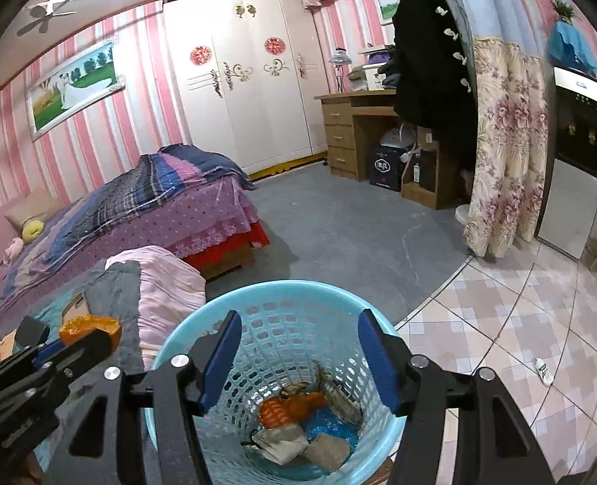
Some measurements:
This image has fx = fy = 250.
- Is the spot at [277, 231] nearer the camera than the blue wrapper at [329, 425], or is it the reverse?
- The blue wrapper at [329, 425].
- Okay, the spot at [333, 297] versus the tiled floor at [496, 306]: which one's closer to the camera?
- The spot at [333, 297].
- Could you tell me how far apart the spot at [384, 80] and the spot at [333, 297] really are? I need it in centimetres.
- 153 cm.
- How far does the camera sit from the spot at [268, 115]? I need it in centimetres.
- 217 cm.
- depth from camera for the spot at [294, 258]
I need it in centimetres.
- 119 cm.
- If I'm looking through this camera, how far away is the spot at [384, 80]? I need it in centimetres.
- 123 cm.
